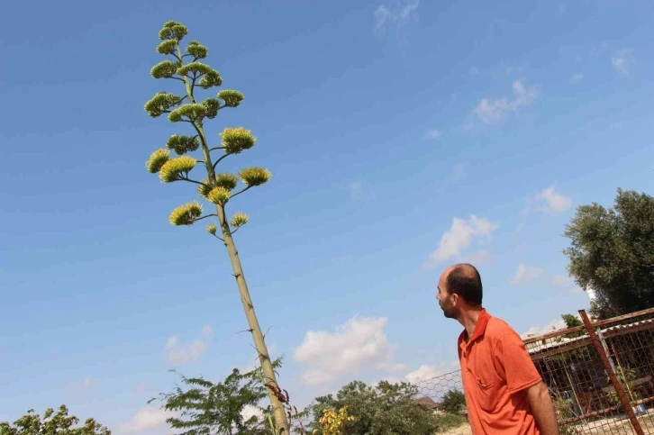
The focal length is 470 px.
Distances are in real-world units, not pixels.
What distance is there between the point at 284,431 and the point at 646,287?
2401cm

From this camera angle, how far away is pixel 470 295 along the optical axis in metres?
2.59

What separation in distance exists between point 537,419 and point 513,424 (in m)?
0.11

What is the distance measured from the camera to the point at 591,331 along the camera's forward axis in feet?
18.1

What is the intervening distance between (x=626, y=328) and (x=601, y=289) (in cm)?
1311

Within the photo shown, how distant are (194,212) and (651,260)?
22.9m

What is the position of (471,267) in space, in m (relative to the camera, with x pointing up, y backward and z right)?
(-0.28, -2.61, 0.80)

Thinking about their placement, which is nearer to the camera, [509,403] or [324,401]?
[509,403]

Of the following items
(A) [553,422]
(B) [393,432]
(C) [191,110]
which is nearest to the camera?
(A) [553,422]

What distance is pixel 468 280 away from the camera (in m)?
2.58

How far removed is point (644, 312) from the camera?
666cm

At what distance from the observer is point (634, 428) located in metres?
5.07

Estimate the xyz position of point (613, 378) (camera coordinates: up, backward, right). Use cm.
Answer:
(-183, -535, 325)

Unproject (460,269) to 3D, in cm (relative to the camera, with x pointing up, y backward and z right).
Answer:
(-29, -262, 74)

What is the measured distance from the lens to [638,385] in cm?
1205

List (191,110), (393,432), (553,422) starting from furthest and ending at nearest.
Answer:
(393,432), (191,110), (553,422)

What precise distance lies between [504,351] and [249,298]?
259 centimetres

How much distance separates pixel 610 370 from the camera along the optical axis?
212 inches

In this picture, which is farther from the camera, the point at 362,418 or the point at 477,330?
the point at 362,418

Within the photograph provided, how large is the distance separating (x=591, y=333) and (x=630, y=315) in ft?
5.48

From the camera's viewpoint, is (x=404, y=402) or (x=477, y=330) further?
(x=404, y=402)

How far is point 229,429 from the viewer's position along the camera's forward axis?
37.2ft

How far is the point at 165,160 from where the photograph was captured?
214 inches
